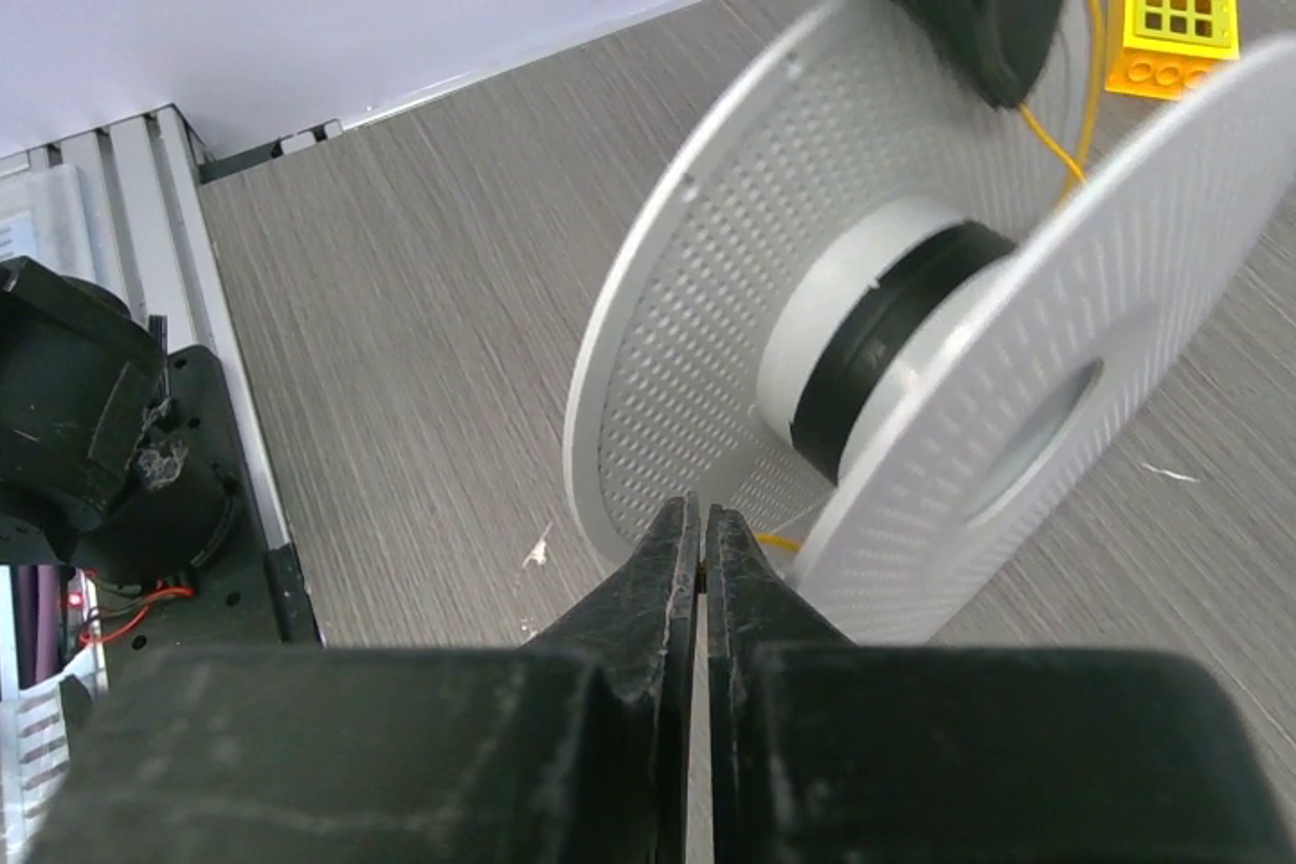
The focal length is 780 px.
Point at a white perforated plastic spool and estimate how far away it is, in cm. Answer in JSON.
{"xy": [848, 126], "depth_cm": 16.4}
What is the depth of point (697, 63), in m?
0.51
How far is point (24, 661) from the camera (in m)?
0.34
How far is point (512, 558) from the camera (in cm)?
35.1
